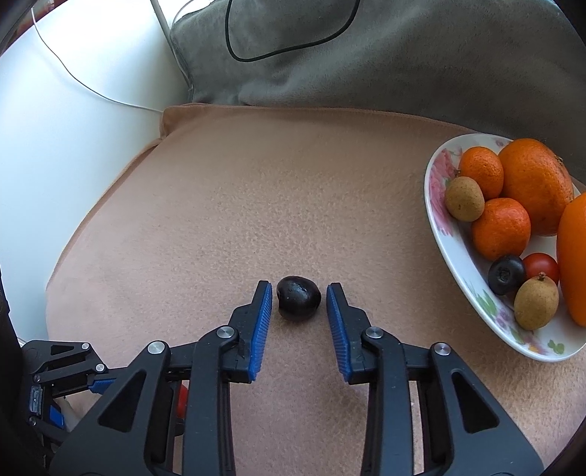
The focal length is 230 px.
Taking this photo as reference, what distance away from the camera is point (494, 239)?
0.290ft

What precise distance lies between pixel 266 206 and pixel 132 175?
0.286 metres

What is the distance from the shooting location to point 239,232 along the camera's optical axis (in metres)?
0.172

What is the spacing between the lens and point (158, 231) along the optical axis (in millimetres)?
202

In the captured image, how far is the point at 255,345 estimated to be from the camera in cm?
7.5

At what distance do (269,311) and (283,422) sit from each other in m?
0.062

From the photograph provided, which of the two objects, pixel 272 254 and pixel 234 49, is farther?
pixel 234 49

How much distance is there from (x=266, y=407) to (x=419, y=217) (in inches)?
5.86

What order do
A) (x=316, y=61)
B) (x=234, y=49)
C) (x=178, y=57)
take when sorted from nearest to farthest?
(x=316, y=61), (x=234, y=49), (x=178, y=57)

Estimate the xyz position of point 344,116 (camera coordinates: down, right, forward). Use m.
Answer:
(-0.132, 0.055, 0.221)

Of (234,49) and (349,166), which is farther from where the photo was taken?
(234,49)

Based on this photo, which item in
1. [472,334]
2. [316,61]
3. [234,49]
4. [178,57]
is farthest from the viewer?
[178,57]

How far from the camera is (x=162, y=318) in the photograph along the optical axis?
5.60 inches

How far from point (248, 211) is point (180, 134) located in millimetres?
263

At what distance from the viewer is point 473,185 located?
93 millimetres

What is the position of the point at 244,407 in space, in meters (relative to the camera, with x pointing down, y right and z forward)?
(0.091, -0.026, 0.097)

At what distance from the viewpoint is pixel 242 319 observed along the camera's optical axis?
0.089 meters

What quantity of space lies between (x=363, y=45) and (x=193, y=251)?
0.233 metres

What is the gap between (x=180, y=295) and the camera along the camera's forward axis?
15.2 centimetres

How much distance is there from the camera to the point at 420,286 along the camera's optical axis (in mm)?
115

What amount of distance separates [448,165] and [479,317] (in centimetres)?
10.3

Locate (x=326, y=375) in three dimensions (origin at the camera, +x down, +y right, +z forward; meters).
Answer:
(0.070, 0.017, 0.101)

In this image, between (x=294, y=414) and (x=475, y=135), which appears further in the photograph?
(x=475, y=135)
